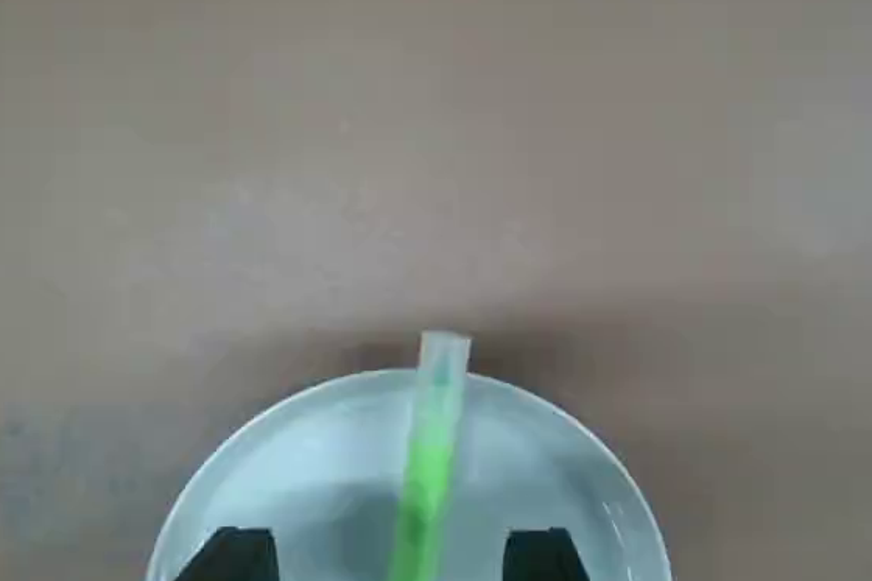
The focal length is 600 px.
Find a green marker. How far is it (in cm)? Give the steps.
Position in the image: (419, 507)
Edge pixels: (398, 511), (444, 517)
Apparent size = √((444 - 398)² + (517 - 511)²) = 46 px
Real size ≈ 1.6 cm
Depth = focal length · real size / apparent size = 600 · 1.6 / 46 = 20.9 cm
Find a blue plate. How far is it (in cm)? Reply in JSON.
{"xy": [242, 475], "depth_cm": 20.9}
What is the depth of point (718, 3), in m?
0.22
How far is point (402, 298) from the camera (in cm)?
22.0
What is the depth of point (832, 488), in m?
0.23
